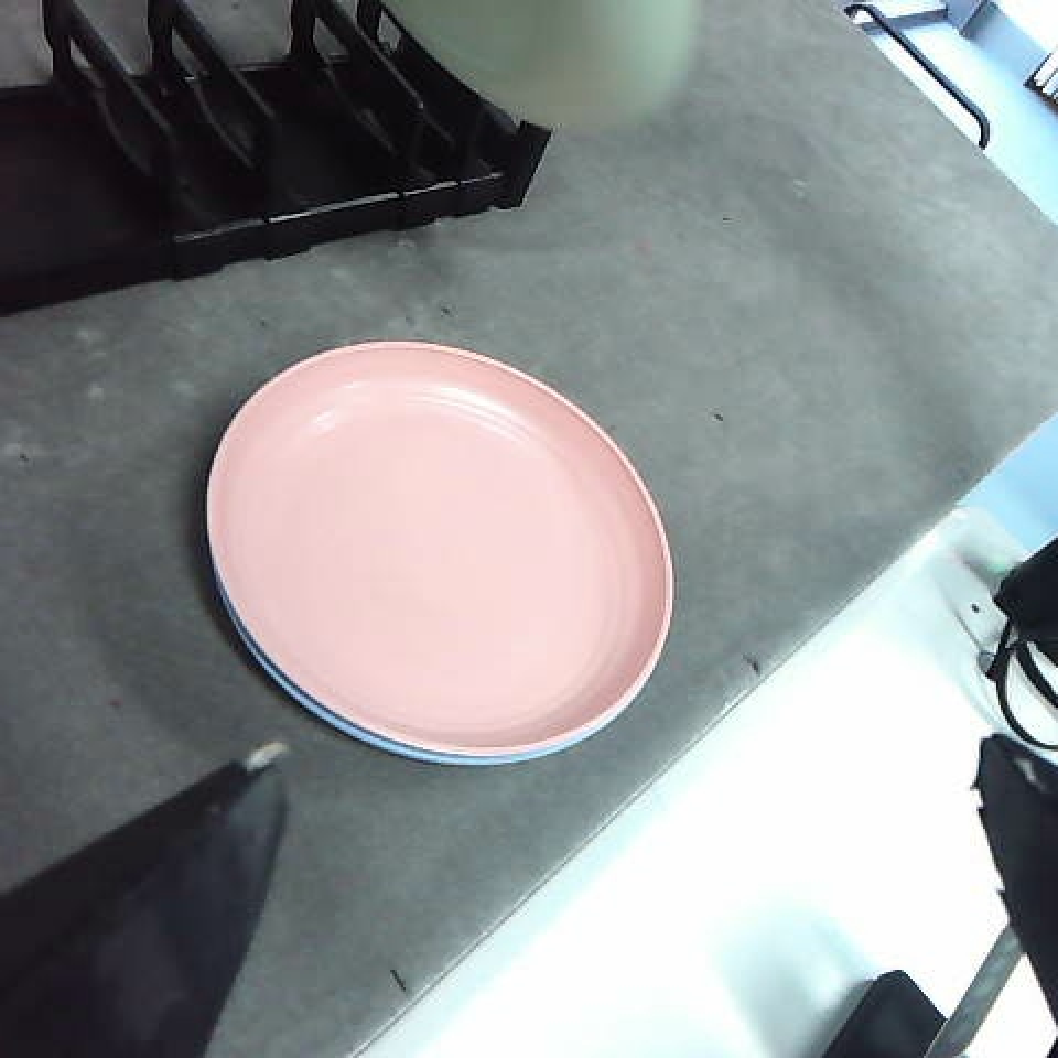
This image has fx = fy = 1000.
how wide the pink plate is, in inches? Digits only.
7.9
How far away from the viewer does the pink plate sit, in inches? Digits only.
17.7
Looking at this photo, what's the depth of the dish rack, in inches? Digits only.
18.9
